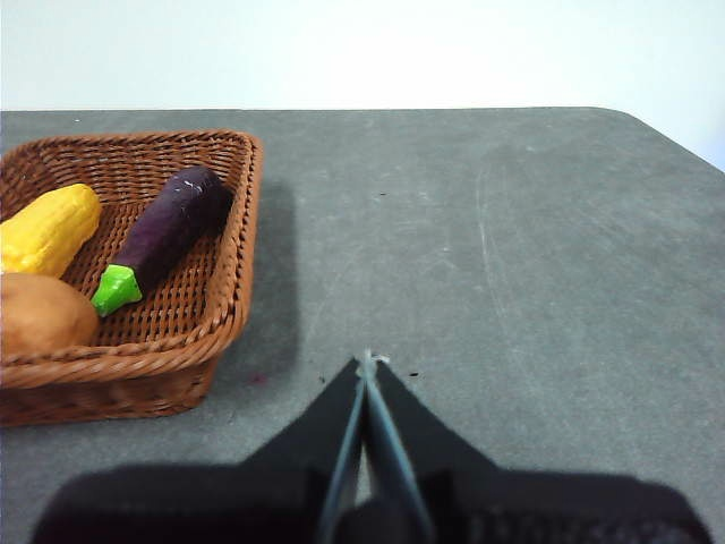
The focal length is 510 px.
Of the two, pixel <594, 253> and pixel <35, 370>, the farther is pixel <594, 253>.
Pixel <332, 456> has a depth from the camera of 0.081 m.
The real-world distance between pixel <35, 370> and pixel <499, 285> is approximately 0.275 m.
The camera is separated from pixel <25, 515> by 0.213 m.
